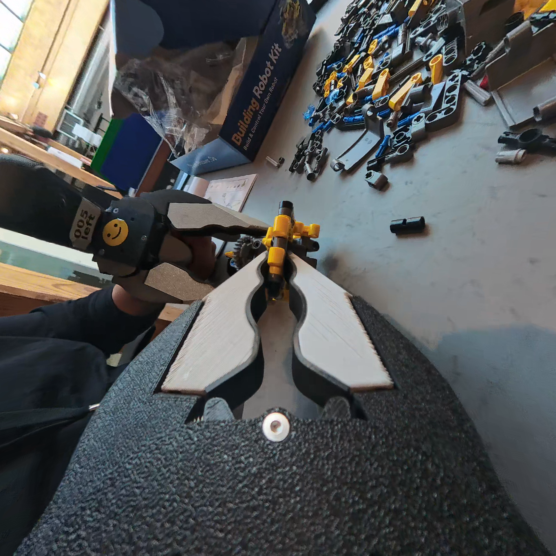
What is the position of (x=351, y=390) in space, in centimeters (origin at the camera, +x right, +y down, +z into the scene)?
(2.0, 3.1, 6.3)

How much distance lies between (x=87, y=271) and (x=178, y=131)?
15.081 ft

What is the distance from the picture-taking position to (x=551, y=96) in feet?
0.351

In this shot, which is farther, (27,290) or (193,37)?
(27,290)

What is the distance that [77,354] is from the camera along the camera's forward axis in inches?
12.91

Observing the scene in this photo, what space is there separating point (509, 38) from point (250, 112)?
0.276 metres

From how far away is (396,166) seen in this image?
0.158 meters

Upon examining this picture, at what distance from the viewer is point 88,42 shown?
459.3 cm

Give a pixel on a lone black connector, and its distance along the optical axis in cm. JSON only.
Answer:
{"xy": [407, 225], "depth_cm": 13.1}

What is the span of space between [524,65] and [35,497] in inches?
17.79

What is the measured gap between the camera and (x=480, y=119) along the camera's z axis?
0.421 ft

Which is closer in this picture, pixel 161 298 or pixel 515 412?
pixel 515 412

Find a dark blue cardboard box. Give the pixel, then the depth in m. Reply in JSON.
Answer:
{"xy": [255, 99], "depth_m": 0.314}

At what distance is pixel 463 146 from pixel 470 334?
0.105 m

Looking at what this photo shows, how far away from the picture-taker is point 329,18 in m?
0.319

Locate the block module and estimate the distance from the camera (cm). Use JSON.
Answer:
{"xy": [281, 237], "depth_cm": 12.5}

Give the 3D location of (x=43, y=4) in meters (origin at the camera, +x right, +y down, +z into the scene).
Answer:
(-4.217, -4.921, 4.197)

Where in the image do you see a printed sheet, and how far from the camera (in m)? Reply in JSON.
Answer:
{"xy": [231, 191], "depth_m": 0.359}

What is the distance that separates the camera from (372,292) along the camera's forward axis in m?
0.139

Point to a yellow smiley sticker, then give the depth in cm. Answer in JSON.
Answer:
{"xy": [115, 232], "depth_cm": 20.9}

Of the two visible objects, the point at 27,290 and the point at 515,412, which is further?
the point at 27,290

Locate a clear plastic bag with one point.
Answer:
[180,84]

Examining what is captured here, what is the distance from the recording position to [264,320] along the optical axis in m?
0.202
